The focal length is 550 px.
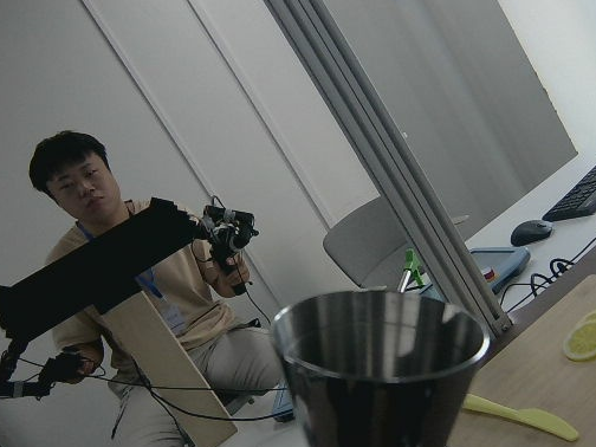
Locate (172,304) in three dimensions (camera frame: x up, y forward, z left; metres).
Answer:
(-0.248, 1.708, 0.384)

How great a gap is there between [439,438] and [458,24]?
265.0cm

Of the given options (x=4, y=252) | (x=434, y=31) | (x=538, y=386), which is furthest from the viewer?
(x=434, y=31)

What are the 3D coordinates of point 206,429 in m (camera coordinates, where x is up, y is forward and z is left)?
(-0.461, 1.236, 0.204)

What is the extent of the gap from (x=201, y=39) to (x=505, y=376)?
7.792ft

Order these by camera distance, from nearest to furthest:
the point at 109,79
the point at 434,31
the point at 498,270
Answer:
the point at 498,270 → the point at 109,79 → the point at 434,31

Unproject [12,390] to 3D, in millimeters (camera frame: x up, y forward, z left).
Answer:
(-391, 1318, 666)

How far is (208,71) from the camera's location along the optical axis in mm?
2645

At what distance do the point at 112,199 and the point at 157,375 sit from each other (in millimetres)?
646

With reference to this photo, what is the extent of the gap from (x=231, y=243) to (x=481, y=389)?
820 millimetres

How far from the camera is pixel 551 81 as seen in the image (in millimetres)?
2422

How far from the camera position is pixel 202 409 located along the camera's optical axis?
4.051 feet

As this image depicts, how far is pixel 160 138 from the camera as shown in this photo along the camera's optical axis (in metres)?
2.55

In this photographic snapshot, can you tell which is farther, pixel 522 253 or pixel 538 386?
pixel 522 253

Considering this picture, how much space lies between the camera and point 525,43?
7.828ft

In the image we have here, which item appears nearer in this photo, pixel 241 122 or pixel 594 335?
pixel 594 335

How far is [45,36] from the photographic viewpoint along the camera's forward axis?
243.1 cm

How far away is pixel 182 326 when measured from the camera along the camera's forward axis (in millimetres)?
1698

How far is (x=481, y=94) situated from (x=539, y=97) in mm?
304

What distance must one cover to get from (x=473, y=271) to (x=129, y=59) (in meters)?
2.20

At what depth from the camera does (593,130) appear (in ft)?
8.15

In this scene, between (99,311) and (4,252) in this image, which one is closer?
(99,311)

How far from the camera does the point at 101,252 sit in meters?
1.20
